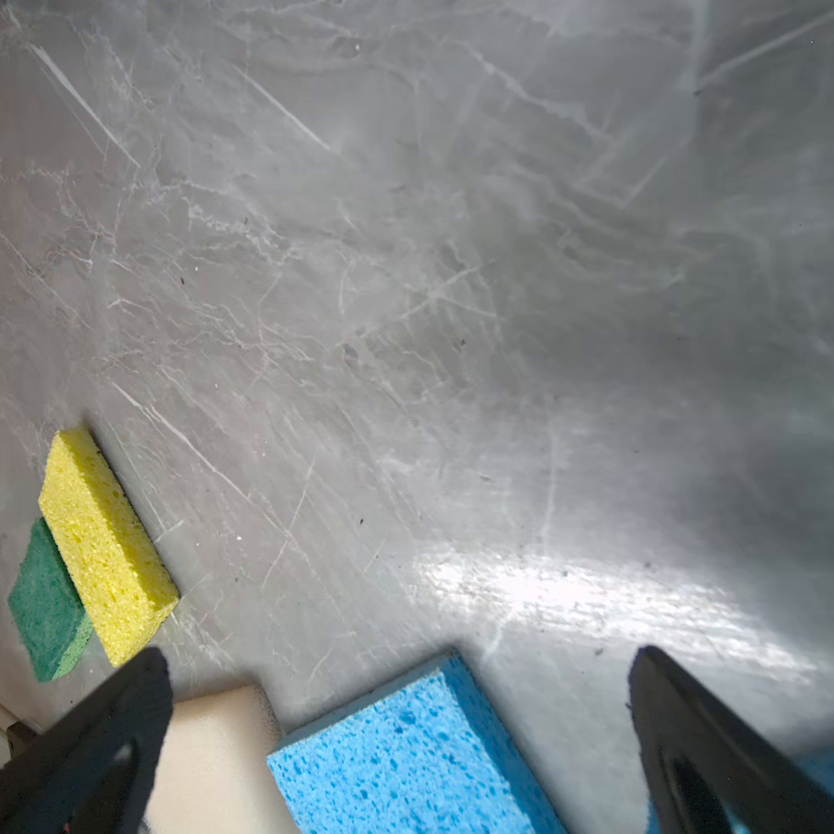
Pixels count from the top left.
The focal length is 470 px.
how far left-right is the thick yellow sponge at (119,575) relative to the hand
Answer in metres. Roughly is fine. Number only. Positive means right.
-0.16
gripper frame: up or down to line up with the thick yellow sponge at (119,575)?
down
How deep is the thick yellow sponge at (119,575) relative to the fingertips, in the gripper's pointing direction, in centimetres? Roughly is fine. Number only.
14
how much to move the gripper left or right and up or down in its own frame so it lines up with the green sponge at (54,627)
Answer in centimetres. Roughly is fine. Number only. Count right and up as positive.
-24, -19
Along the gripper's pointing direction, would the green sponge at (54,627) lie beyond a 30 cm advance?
no
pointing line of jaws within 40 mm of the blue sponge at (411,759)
no
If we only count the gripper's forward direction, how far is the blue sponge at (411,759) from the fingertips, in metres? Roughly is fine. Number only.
0.04
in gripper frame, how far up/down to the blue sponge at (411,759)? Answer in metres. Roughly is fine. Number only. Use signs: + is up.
-0.09
